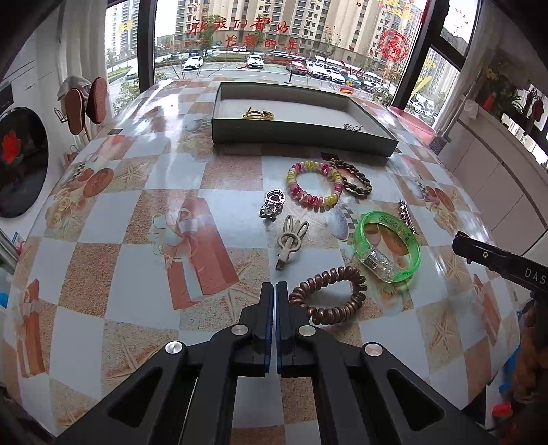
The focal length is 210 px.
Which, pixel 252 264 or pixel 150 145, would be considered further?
pixel 150 145

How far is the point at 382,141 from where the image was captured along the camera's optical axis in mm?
268

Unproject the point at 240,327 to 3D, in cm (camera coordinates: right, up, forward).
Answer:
(-1.4, -3.8, 7.9)

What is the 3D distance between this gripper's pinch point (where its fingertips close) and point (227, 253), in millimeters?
49

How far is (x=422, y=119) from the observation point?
1294 millimetres

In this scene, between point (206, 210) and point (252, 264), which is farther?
point (206, 210)

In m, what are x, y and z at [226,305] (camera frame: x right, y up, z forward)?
(-0.033, -0.047, 0.132)

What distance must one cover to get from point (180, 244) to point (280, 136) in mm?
181

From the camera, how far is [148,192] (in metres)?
0.180

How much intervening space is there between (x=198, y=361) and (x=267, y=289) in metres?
0.055

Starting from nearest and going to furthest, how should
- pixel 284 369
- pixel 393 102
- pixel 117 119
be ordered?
pixel 284 369, pixel 117 119, pixel 393 102

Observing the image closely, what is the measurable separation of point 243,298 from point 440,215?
284 millimetres

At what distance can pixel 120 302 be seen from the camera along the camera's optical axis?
115 millimetres

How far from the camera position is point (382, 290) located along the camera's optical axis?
0.501ft

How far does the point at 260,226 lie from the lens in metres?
0.175

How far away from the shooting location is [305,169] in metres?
0.229

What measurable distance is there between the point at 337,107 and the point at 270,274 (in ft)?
1.381

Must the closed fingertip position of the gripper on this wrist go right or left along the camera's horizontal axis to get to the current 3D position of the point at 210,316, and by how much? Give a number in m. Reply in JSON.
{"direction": "left", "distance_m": 0.042}

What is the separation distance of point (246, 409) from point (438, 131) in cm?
198.1

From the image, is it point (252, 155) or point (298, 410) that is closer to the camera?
point (298, 410)

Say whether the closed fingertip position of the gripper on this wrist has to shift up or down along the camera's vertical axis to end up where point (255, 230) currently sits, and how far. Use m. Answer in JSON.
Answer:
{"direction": "up", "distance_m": 0.037}

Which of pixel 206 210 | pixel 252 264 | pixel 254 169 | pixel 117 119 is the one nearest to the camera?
pixel 252 264

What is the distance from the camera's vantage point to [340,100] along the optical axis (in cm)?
38.5

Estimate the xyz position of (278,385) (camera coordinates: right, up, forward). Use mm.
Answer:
(1, -92, 104)

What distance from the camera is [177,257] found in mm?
146

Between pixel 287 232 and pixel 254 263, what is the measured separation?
36 millimetres

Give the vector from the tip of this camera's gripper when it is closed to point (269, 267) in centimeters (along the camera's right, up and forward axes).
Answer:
(-0.5, 1.0, 2.3)
